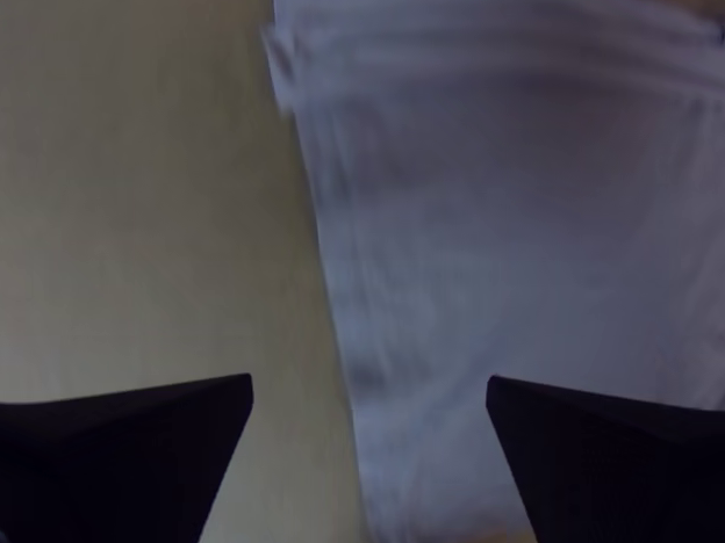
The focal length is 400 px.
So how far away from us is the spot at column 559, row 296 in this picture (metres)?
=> 0.218
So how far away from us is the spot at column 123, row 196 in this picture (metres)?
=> 0.201
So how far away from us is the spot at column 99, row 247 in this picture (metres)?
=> 0.198
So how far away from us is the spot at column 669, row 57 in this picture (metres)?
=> 0.244
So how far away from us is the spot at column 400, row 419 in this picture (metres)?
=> 0.207
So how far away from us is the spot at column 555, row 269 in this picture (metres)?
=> 0.219
